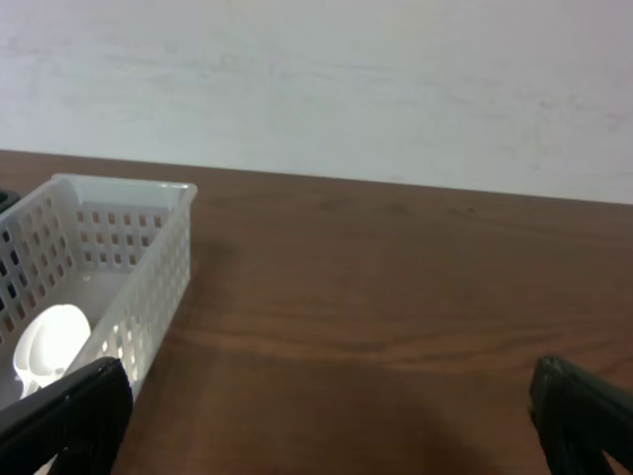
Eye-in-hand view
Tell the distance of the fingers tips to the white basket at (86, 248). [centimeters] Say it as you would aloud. thirty-six centimetres
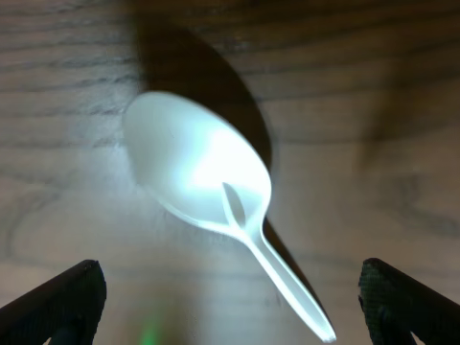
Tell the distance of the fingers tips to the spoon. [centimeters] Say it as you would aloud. four centimetres
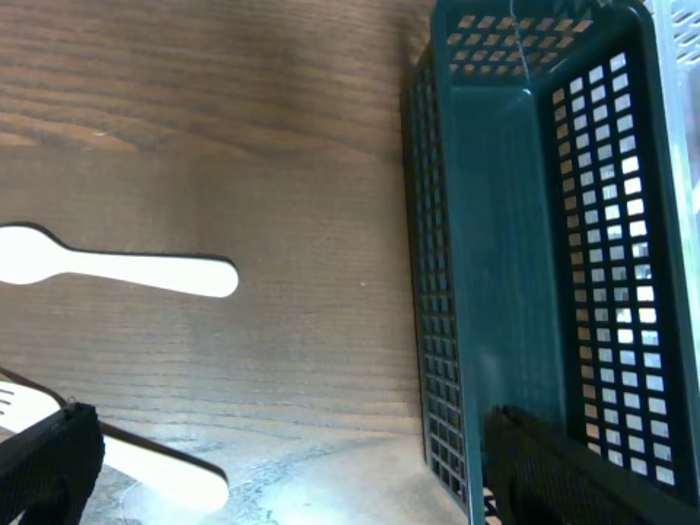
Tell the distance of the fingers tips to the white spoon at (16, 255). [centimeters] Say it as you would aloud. twenty-five centimetres
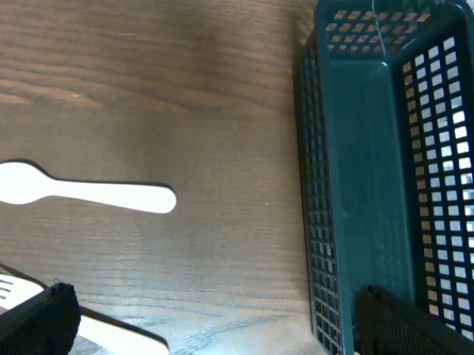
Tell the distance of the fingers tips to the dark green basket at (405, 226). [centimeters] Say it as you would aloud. twenty-nine centimetres
